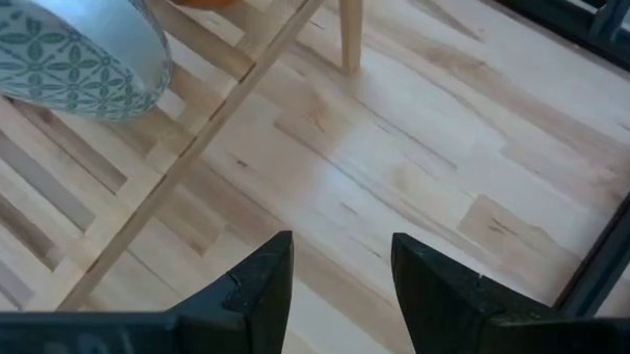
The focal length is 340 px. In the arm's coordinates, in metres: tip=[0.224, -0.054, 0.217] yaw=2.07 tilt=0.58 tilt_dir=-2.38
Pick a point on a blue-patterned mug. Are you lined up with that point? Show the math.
Blue-patterned mug: pixel (74, 53)
Where the gripper would land: (362, 252)
Offset right in the picture ≈ -0.103 m
Offset up in the picture ≈ 0.073 m
Picture right, in the arm's axes = (cos(yaw), sin(yaw)) = (cos(2.07), sin(2.07)) = (-0.479, 0.878)
Picture up, in the arm's axes = (-sin(yaw), cos(yaw)) = (-0.878, -0.479)
Move = offset right × picture right + offset up × picture up = -0.103 × (-0.479, 0.878) + 0.073 × (-0.878, -0.479) = (-0.015, -0.125) m
Goal = tip + move = (0.224, -0.054) + (-0.015, -0.125) = (0.209, -0.179) m
Distance to move = √((-0.015)² + (-0.125)²) = 0.126 m
Lined up (within 0.02 m)? 0.126 ≥ 0.02, so no
